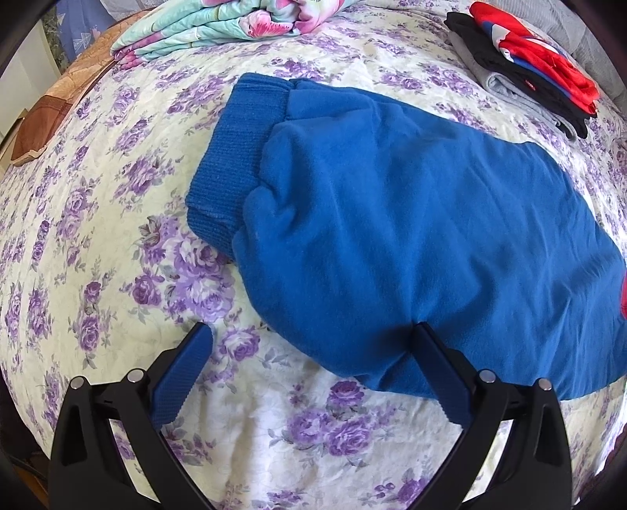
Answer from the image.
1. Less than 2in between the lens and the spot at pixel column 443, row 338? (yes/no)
no
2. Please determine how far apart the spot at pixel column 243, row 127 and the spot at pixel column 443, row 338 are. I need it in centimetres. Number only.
13.6
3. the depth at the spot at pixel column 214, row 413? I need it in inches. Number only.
3.5
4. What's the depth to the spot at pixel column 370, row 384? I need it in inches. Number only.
3.8
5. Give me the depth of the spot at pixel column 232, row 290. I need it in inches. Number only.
4.3
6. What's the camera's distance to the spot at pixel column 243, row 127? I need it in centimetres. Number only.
10.0
